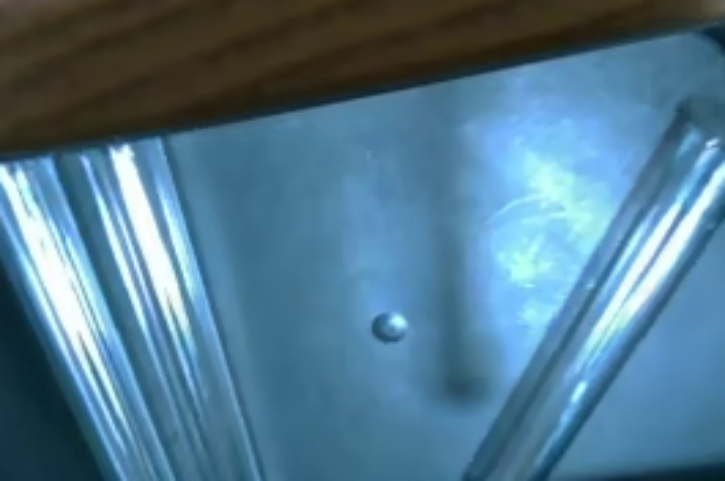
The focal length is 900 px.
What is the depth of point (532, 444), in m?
0.218
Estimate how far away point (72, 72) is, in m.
0.179
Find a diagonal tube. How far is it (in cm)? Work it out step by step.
Pixel: (603, 321)
Edge pixels: (565, 309), (636, 350)
Span in the image = sqrt((636 - 565)^2 + (350 - 309)^2) = 82 px
Physical span: about 1.9 cm
Distance = focal length * physical span / span in the image = 900 * 1.9 / 82 = 20.9 cm
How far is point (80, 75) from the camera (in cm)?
17.9
